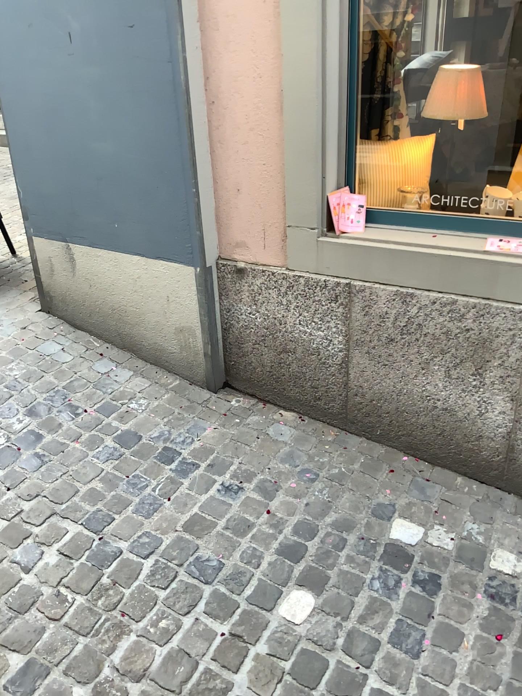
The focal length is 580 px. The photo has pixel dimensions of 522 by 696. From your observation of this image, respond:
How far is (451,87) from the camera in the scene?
1978 millimetres

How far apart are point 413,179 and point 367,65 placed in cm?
46

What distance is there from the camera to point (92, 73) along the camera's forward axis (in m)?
2.29

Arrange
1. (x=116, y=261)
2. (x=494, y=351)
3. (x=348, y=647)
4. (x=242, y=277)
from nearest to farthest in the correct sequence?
(x=348, y=647) → (x=494, y=351) → (x=242, y=277) → (x=116, y=261)

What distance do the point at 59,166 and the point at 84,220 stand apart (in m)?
0.26

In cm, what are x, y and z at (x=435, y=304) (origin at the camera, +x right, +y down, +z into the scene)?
(61, -13, 201)

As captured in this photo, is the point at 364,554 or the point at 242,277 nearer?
the point at 364,554

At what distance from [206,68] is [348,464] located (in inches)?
62.2

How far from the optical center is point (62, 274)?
9.64ft

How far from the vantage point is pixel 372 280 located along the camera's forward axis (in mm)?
2107

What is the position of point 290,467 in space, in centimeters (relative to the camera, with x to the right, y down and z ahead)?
(12, 49, 223)

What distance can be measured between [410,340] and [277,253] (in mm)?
621

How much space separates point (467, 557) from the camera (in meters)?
1.87

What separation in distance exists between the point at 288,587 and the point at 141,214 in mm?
1584

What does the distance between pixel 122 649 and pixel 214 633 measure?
25 centimetres

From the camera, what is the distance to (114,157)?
241cm

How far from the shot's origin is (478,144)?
3.62 metres

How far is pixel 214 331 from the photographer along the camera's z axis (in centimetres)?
256

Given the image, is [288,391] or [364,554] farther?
[288,391]

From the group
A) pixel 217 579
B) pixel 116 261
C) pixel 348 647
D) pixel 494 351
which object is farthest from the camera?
pixel 116 261

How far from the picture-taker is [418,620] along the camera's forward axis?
167 centimetres

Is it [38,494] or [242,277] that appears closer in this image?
[38,494]

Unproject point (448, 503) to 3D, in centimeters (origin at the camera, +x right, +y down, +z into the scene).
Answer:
(68, 58, 207)
